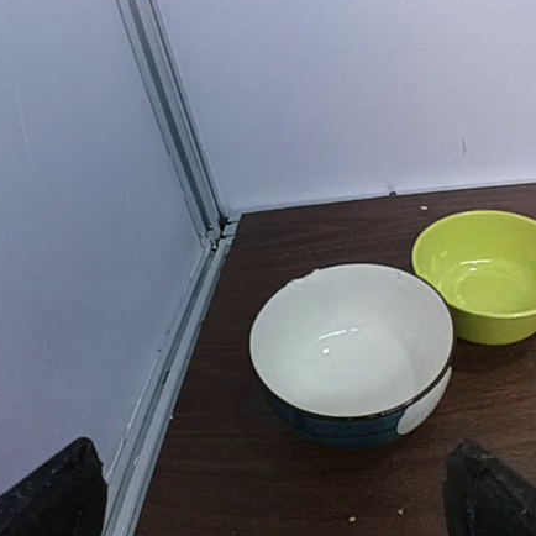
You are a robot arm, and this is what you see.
1. From fingertips to the white bowl at [352, 340], what's the distance?
0.172 metres
